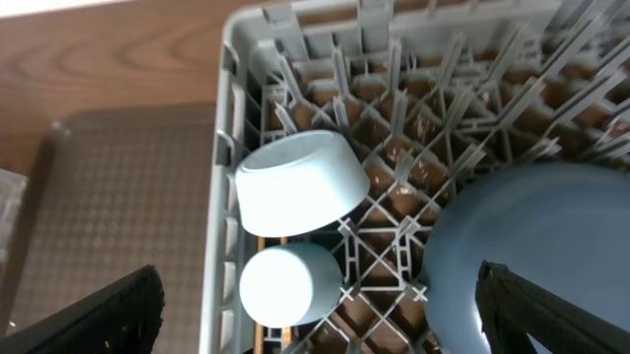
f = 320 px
pixel (248, 291) depth from viewpoint:
23 centimetres
pixel (562, 203) range from camera:
21 centimetres
closer: pixel (193, 331) or pixel (260, 171):
pixel (260, 171)
camera-to-pixel (219, 58) distance:
43 centimetres
distance between pixel (248, 291) and pixel (193, 331):
15 centimetres
